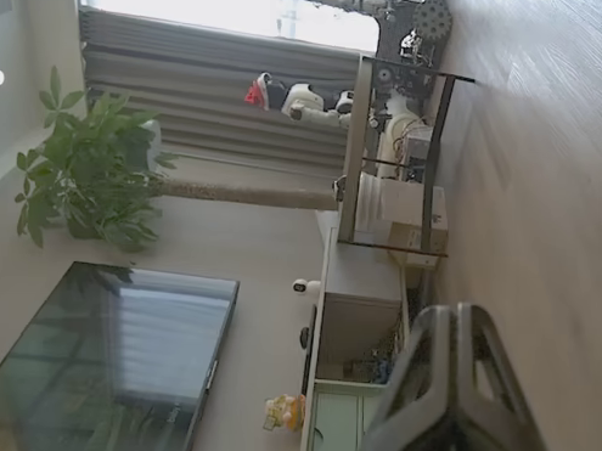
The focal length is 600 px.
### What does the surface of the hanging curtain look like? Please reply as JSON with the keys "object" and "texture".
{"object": "curtain", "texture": "long parallel folds"}

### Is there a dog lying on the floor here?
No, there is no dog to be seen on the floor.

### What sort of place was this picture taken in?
It looks like an indoor living space with a smooth floor and pale walls.

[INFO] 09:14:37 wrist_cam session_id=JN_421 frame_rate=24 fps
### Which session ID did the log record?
Session ID JN_421

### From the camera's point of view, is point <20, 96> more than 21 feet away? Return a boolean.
false

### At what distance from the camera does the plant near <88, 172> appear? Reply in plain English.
The range from the camera to the plant near <88, 172> is 12.0 feet.

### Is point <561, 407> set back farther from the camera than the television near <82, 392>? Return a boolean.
false

